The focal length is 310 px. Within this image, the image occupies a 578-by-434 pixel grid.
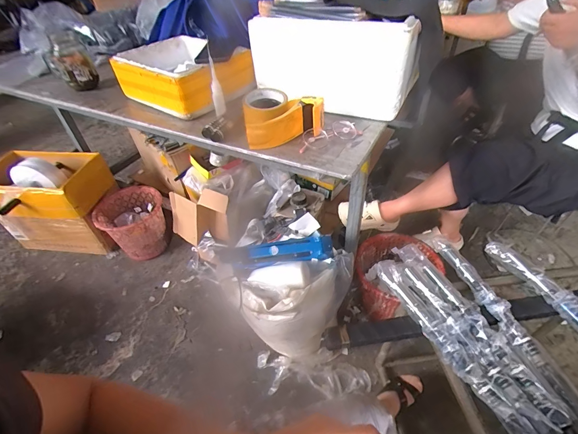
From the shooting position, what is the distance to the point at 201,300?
4.090 ft

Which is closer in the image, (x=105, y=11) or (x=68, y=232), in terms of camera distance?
(x=105, y=11)

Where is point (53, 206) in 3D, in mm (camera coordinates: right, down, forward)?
(-948, -41, 1235)

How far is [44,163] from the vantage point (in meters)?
1.307

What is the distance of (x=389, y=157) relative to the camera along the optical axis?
2.009 meters

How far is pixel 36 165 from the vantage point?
4.102 ft

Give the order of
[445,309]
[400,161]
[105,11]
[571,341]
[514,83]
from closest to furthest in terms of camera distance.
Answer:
1. [445,309]
2. [571,341]
3. [105,11]
4. [514,83]
5. [400,161]

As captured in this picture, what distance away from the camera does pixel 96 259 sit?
1.426 metres

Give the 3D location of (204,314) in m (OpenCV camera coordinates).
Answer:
(-0.330, 0.377, 1.193)

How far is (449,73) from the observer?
1.598m

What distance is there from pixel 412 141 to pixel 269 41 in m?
1.521

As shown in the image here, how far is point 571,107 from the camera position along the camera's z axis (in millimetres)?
831

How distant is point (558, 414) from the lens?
19.01 inches

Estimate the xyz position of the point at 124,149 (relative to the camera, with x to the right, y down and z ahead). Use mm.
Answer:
(-1126, -464, 2098)

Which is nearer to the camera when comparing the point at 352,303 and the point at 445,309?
the point at 445,309

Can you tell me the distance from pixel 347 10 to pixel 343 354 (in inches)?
39.89

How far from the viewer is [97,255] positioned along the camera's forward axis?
1.430 metres

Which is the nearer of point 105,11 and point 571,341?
point 571,341

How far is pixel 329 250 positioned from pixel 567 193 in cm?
66.4

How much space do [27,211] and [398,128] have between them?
193.1 centimetres

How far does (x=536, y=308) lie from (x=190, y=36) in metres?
1.021

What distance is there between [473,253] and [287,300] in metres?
0.995

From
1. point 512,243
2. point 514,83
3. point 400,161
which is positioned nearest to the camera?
point 512,243
